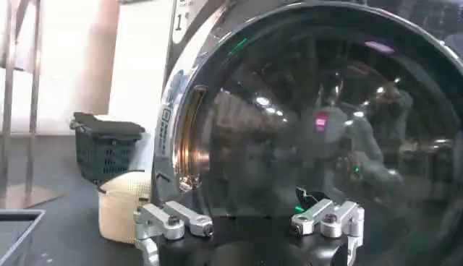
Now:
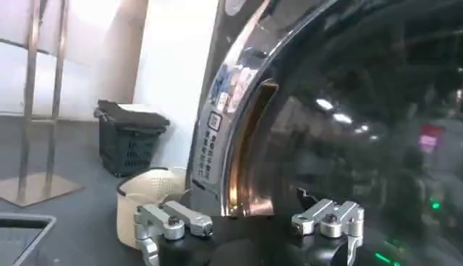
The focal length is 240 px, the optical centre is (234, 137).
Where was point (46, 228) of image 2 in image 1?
[37, 219]
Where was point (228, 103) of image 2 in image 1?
[175, 100]
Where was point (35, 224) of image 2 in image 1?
[24, 217]
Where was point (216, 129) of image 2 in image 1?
[167, 120]
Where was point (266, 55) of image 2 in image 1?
[197, 67]
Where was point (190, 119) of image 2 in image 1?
hidden
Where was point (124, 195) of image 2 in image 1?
[104, 193]
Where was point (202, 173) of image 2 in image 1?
[160, 152]
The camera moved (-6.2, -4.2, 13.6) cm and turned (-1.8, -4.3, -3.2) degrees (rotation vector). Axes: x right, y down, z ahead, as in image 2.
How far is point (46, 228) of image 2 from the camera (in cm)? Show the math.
Same point in image 1: (37, 219)
Lens distortion: small
Corrected for the turn = (37, 219) rotated by (1.8, 4.3, 3.2) degrees = (63, 196)
Disparity in y = 196 - 228 = -32 px
Pixels from centre = 196 - 137 = 59 px
Depth = (focal length * move down - pixels from centre * move ahead) / disparity = (240 * (-4.2) - 59 * 13.6) / (-32) = (-1008 - 802.4) / (-32) = -1810.4 / (-32) = 56.6 cm
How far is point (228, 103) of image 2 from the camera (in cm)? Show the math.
Same point in image 1: (175, 100)
Lens distortion: small
Corrected for the turn = (175, 100) rotated by (1.8, 4.3, 3.2) degrees = (196, 90)
Disparity in x = 196 - 228 = -32 px
Pixels from centre = 196 - 234 = -38 px
Depth = (focal length * move right - pixels from centre * move ahead) / disparity = (240 * (-6.2) - (-38) * 13.6) / (-32) = (-1488 - (-516.8)) / (-32) = -971.2 / (-32) = 30.4 cm
